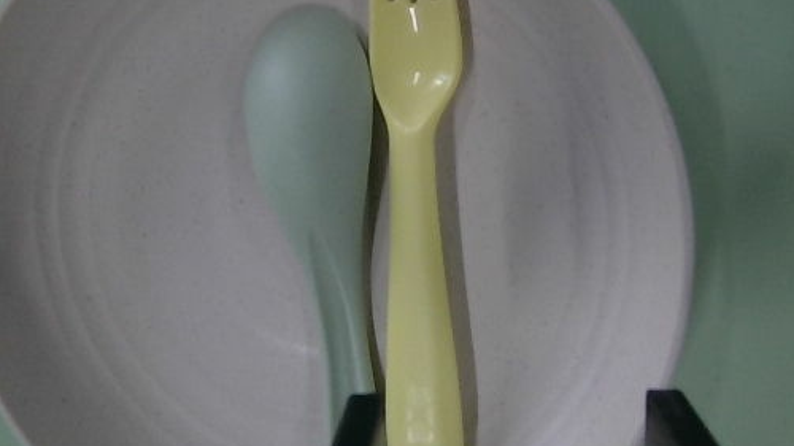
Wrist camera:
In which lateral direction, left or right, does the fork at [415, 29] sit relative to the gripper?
Left
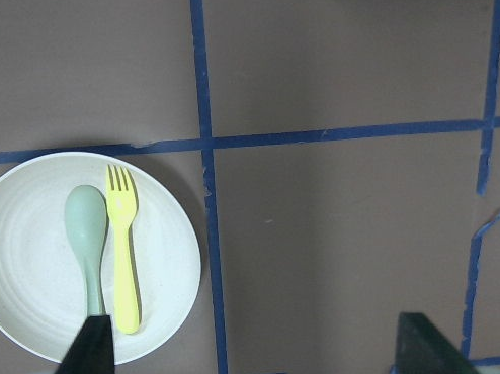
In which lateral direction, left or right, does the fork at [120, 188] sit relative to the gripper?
Left
